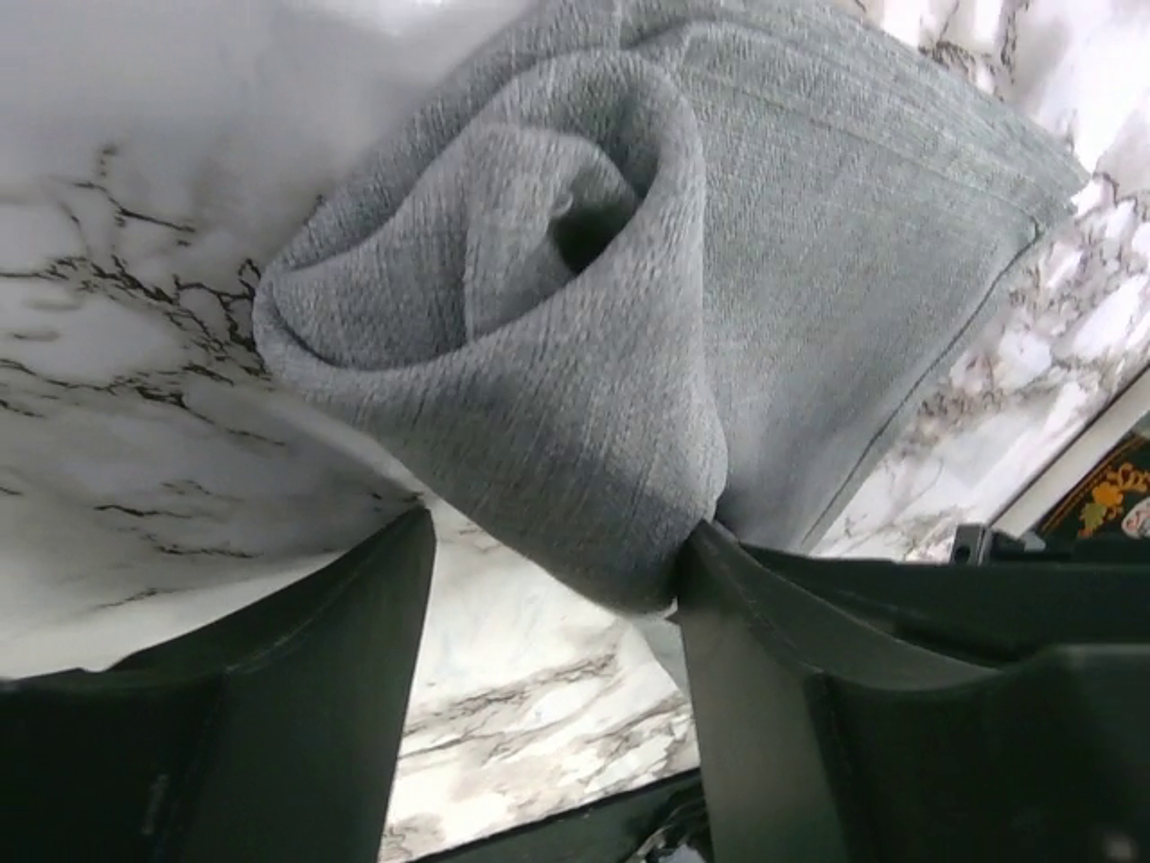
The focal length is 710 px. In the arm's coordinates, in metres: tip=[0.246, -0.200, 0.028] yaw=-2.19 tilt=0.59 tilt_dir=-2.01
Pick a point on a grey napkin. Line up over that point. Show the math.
Grey napkin: at (644, 286)
Spot straight below the gripper: (549, 528)
Error right in the picture ≈ 0.007 m
Error up in the picture ≈ 0.066 m
Picture right, in the arm's axes = (cos(yaw), sin(yaw)) = (cos(-2.19), sin(-2.19)) = (-0.580, -0.814)
Picture up, in the arm's axes = (-sin(yaw), cos(yaw)) = (0.814, -0.580)
Move = error right × picture right + error up × picture up = 0.007 × (-0.580, -0.814) + 0.066 × (0.814, -0.580) = (0.050, -0.044) m
Target = tip + move = (0.246, -0.200) + (0.050, -0.044) = (0.296, -0.244) m
Length of the move = √(0.050² + (-0.044)²) = 0.067 m
Lined up before moving (within 0.02 m)? 0.067 ≥ 0.02, so no
